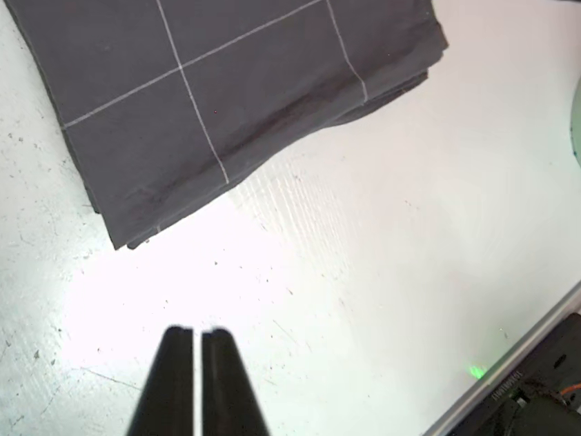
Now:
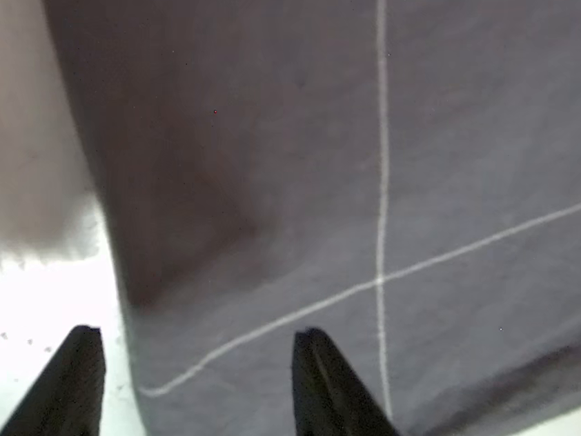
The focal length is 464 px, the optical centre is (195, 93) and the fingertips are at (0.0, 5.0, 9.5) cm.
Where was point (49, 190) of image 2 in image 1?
[5, 49]
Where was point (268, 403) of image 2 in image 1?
[138, 137]
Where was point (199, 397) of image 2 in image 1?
[97, 130]
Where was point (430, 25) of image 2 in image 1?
out of view
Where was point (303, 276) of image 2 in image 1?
[137, 68]
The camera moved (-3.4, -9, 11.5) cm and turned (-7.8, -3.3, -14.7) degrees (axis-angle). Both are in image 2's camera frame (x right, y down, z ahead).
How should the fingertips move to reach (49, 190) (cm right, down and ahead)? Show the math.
In image 1: (5, 49)
Lens distortion: small
Corrected for the turn = (5, 49) rotated by (7.8, 3.3, 14.7) degrees = (56, -58)
Shift in y = -58 - 190 = -248 px
Pixels from centre = -58 - 93 = -151 px
Depth = (focal length · move down - pixels from centre · move ahead) / shift = (464 · (-9) - (-151) · 11.5) / (-248) = (-4176 - (-1736.5)) / (-248) = -2439.5 / (-248) = 9.8 cm
Right of the camera ≈ -3.1 cm
Down from the camera ≈ 1.9 cm
From the fingertips = (right, down, depth) - fingertips = (-3.1, 1.9, 9.8) - (0.0, 5.0, 9.5) = (-3.1, -3.1, 0.3) cm
Is that point where the fingertips would close? no
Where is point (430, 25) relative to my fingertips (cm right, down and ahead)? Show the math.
In image 1: out of view, so can't triangulate
Estimated depth ≈ 10.1 cm
Right of the camera = (x - centre x) · depth / focal length = (430 - 195) · 10.1 / 464 = 5.1 cm
Down from the camera = (y - centre y) · depth / focal length = (25 - 93) · 10.1 / 464 = -1.5 cm
From the fingertips = (right, down, depth) - fingertips = (5.1, -1.5, 10.1) - (0.0, 5.0, 9.5) = (5.1, -6.5, 0.6) cm
Is that point where the fingertips would close? no
